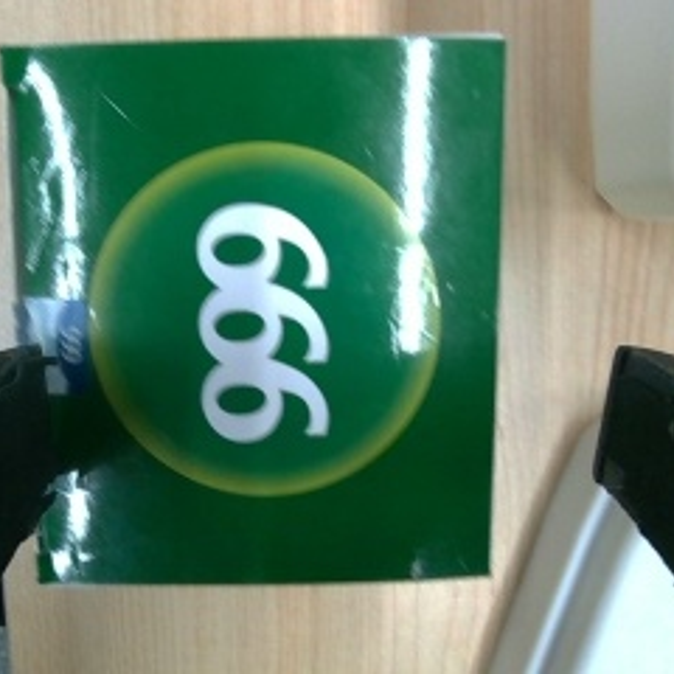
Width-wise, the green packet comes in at 7 cm.
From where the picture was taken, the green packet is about 9 cm away.
